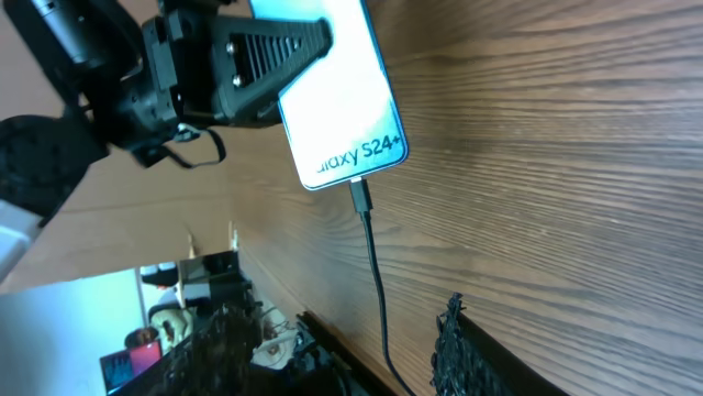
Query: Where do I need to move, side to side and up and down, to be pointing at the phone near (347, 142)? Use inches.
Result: left 0.1 inches, then up 0.3 inches
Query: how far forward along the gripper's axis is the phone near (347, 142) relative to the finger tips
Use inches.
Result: 5.8 inches
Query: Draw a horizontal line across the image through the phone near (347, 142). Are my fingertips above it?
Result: no
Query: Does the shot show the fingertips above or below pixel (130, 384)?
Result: above
